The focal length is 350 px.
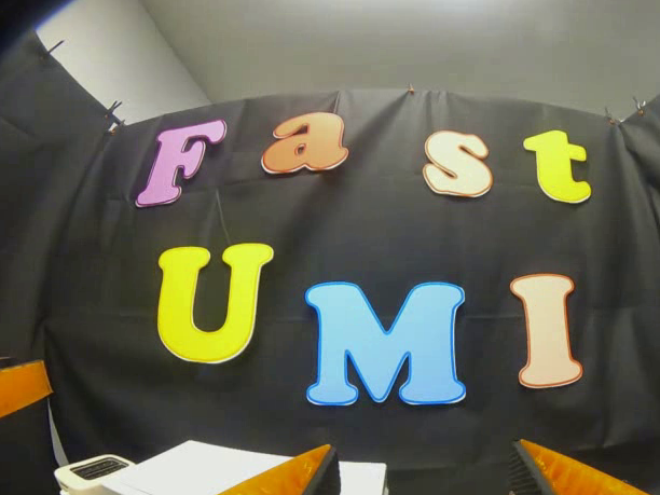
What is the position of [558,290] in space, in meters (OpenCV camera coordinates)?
(0.516, 0.097, 0.656)

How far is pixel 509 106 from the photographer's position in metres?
0.902

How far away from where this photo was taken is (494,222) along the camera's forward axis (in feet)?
2.464

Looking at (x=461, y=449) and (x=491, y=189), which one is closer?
(x=461, y=449)

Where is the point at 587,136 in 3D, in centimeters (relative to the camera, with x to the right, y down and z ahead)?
(76.6, -45.4, 82.1)

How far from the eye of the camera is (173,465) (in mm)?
438

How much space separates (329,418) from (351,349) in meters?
0.178

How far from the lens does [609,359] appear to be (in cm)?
55.9

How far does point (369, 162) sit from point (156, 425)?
929 millimetres

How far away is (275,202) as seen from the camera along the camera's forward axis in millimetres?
847

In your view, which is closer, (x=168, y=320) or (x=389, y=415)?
(x=389, y=415)

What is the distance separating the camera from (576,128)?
839mm

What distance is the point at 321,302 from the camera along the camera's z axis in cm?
74.5

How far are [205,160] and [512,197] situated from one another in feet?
2.795

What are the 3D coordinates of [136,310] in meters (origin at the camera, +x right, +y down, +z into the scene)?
(-0.528, 0.154, 0.800)

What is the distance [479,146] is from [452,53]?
133.7 centimetres

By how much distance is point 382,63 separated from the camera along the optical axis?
188.6 centimetres

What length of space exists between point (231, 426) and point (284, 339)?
0.883 feet

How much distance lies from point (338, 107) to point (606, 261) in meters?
0.884

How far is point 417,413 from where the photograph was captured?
620 mm
